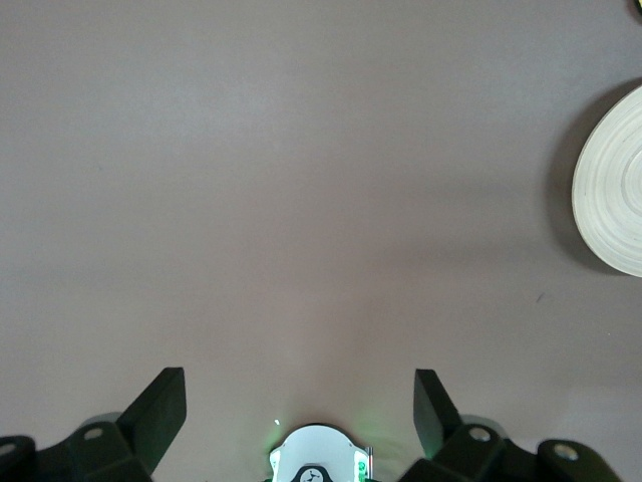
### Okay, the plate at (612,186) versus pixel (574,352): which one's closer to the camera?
plate at (612,186)

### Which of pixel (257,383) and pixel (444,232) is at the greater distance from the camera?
pixel (257,383)

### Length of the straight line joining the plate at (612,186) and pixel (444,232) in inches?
9.8

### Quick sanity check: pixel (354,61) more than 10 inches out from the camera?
yes

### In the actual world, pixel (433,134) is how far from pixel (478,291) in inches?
10.6

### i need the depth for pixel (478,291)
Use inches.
25.4

